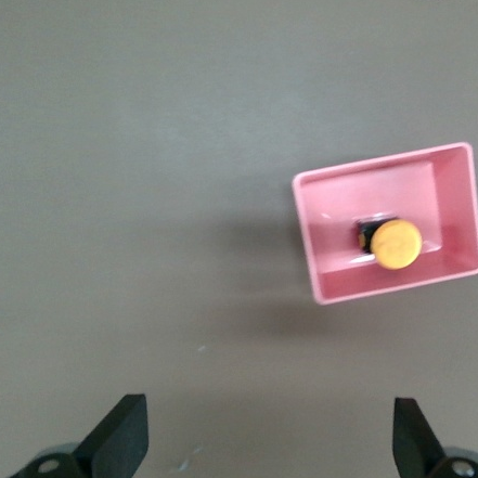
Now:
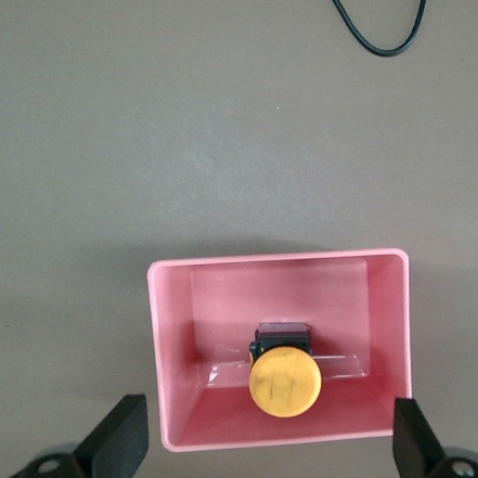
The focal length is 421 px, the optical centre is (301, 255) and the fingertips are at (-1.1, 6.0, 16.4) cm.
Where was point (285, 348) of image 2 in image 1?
[393, 220]
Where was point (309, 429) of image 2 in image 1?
[412, 279]
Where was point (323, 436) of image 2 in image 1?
[423, 281]
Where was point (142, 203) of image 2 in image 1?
[260, 141]
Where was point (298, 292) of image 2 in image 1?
[384, 191]
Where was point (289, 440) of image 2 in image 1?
[401, 286]
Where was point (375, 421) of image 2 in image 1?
[456, 269]
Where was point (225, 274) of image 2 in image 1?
[335, 182]
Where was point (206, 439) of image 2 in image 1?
[346, 293]
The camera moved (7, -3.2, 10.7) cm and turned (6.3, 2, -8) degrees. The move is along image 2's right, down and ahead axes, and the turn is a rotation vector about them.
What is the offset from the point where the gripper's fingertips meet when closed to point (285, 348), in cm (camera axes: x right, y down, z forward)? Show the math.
Match in image 1: (393, 220)
Lens distortion: small
Corrected for the turn = (393, 220) rotated by (-6.3, -2, 8) degrees = (378, 278)
Parallax in x = 378 − 285 = 93 px
Pixels from centre = 378 − 301 = 77 px
Depth = (focal length × move right − pixels from centre × move ahead) / parallax = (421 × 7 − 77 × 10.7) / 93 = (2947 − 823.9) / 93 = 2123.1 / 93 = 22.8 cm
Right of the camera = (x − centre x) × depth / focal length = (285 − 301) × 22.8 / 421 = -0.9 cm
Down from the camera = (y − centre y) × depth / focal length = (348 − 255) × 22.8 / 421 = 5.0 cm
Offset = (right, down, depth) − fingertips = (-0.9, 5.0, 22.8) − (-1.1, 6.0, 16.4) = (0.2, -1.0, 6.4) cm
Would the fingertips close on that exact spot? no
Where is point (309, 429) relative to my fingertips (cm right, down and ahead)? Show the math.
Match in image 1: (412, 279)
Lens distortion: small
Corrected for the turn = (412, 279) rotated by (-6.3, -2, 8) degrees = (390, 340)
Parallax in y = 340 − 429 = -89 px
Pixels from centre = 340 − 255 = 85 px
Depth = (focal length × move down − pixels from centre × move ahead) / parallax = (421 × (-3.2) − 85 × 10.7) / (-89) = (-1347.2 − 909.5) / (-89) = -2256.7 / (-89) = 25.4 cm
Right of the camera = (x − centre x) × depth / focal length = (309 − 301) × 25.4 / 421 = 0.5 cm
Down from the camera = (y − centre y) × depth / focal length = (429 − 255) × 25.4 / 421 = 10.5 cm
Offset = (right, down, depth) − fingertips = (0.5, 10.5, 25.4) − (-1.1, 6.0, 16.4) = (1.6, 4.5, 9.0) cm
Would the fingertips close on that exact spot? no
